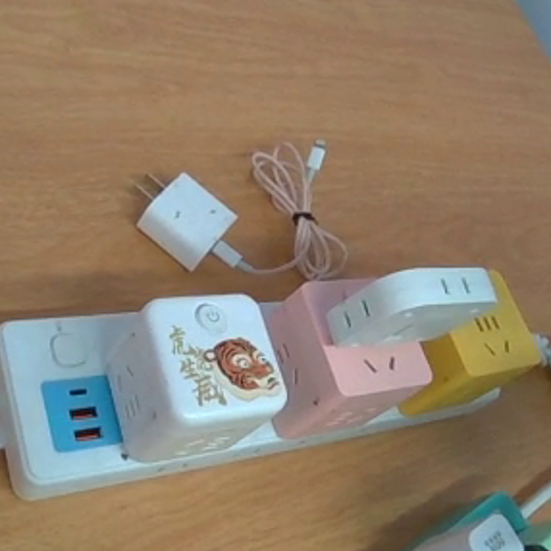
With the white power strip as the goal, is the required motion of the loose white wall adapter to the left or to the right in the image?
Answer: left
Would the loose white wall adapter be narrow enough to fit between fingers spread 0.024 metres apart?
Answer: nope
To get to the white power strip, what vertical direction in the photo does the loose white wall adapter need to move in?
Answer: down
